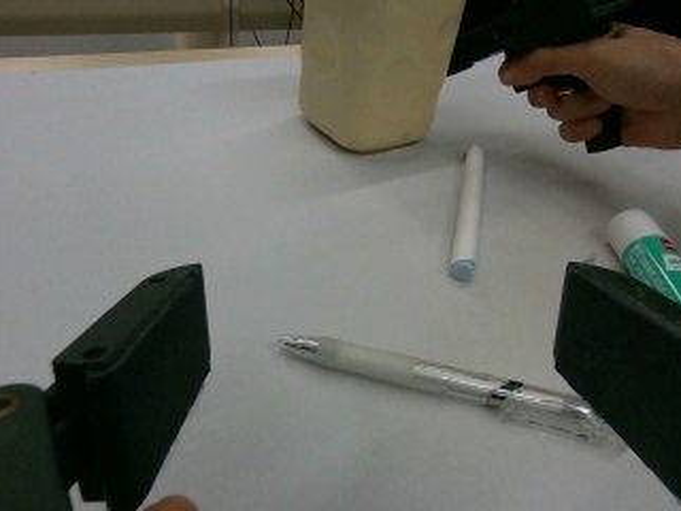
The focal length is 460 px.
camera distance difference point x=218, y=145 vs point x=105, y=435: 252 millimetres
nearest pick (point x=341, y=260, point x=354, y=79): point x=341, y=260
camera range to point x=596, y=103: 296 millimetres
sensor-to-point x=203, y=39 distance: 1742 millimetres
point x=194, y=199 distance from lens: 261 millimetres
true distance point x=194, y=199 to point x=203, y=39: 1730 millimetres
